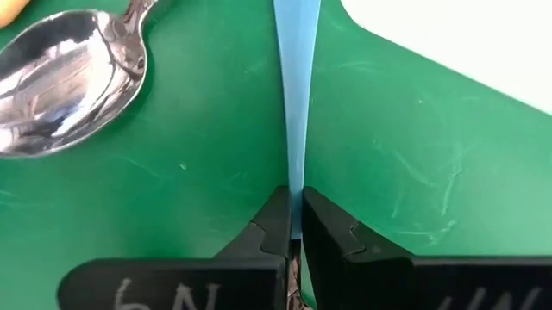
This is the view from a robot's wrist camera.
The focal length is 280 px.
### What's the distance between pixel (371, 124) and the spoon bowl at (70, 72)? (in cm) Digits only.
10.7

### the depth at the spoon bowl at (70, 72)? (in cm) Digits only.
8.8

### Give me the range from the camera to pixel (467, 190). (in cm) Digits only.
11.7

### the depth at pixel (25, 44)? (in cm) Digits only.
8.8

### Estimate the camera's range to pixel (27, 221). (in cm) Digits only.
10.5

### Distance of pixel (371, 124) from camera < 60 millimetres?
nope

